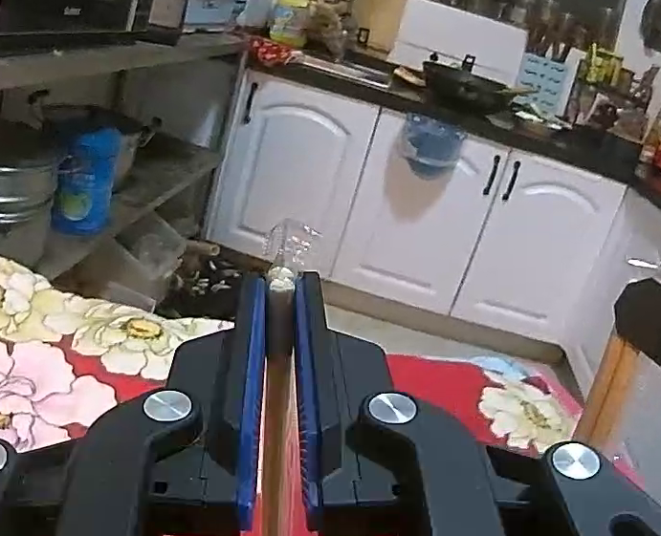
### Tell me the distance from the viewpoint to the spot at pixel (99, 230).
41.6 in

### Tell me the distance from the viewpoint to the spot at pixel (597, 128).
77.5 in

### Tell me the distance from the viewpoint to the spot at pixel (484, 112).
66.3 in

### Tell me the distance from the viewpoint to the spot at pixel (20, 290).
20.7 in

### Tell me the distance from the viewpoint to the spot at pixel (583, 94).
79.2 in

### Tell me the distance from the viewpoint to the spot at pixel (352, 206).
70.5 in

